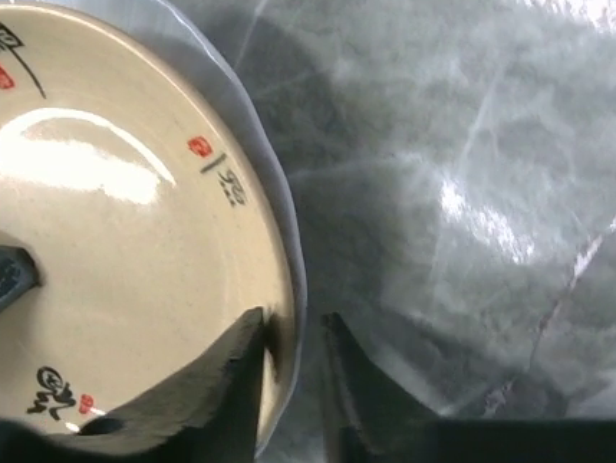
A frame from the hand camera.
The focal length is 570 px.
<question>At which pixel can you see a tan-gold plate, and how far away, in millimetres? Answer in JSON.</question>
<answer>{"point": [86, 200], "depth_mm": 176}</answer>
